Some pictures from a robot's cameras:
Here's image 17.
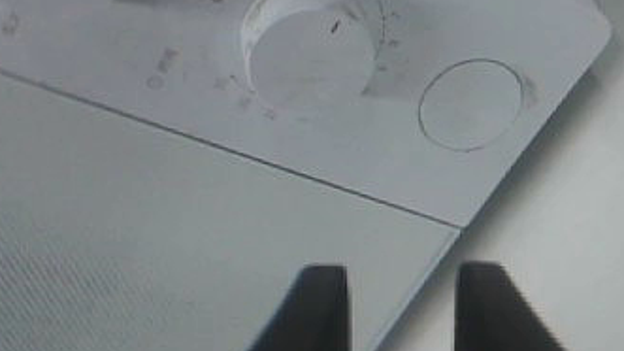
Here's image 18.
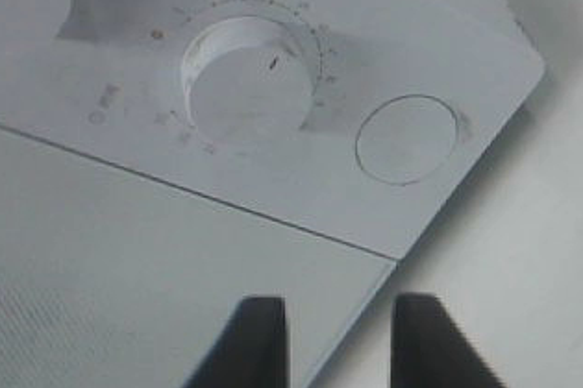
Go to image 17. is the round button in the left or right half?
Right
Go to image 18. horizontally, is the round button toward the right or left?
Right
